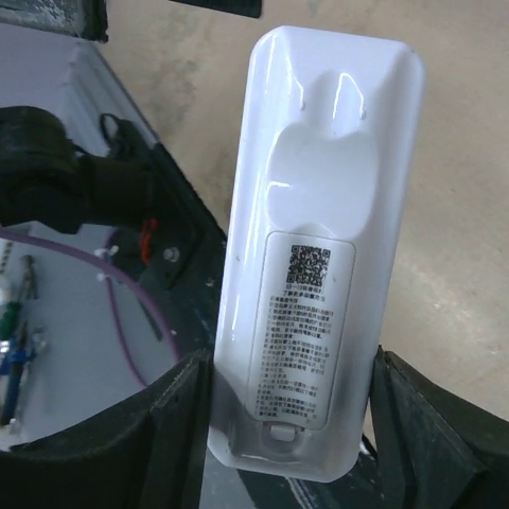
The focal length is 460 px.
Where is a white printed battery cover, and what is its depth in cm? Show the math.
Pixel: (308, 273)
Endpoints: (284, 422), (312, 237)
Size in pixels = √((312 − 284)² + (422 − 237)²) = 187 px
Actual size ≈ 5.1 cm
Depth = focal length × actual size ÷ size in pixels = 460 × 5.1 ÷ 187 = 12.5 cm
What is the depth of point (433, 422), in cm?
7.5
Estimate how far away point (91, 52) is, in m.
0.565
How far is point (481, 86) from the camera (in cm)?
23.4
